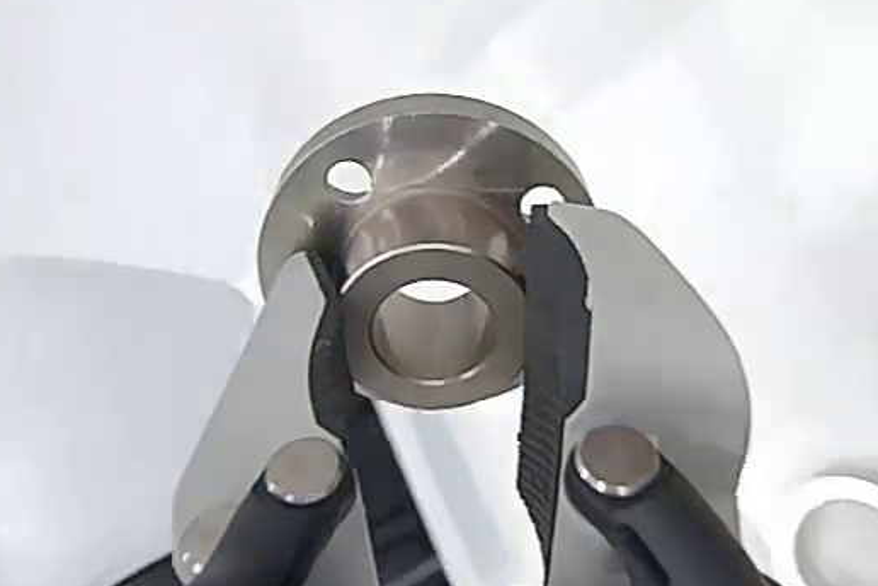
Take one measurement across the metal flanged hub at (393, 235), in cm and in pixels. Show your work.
Actual size ≈ 3.9 cm
Edges: (278, 190), (522, 286)
Size in pixels = √((522 − 278)² + (286 − 190)²) = 262 px
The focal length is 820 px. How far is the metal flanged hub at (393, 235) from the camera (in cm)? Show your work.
Distance = focal length × actual size ÷ size in pixels = 820 × 3.9 ÷ 262 = 12.2 cm
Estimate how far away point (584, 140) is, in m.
0.320
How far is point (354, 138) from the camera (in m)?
0.119
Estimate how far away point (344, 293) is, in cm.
12.2
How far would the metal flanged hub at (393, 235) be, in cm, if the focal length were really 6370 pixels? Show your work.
Distance = focal length × actual size ÷ size in pixels = 6370 × 3.9 ÷ 262 = 94.8 cm
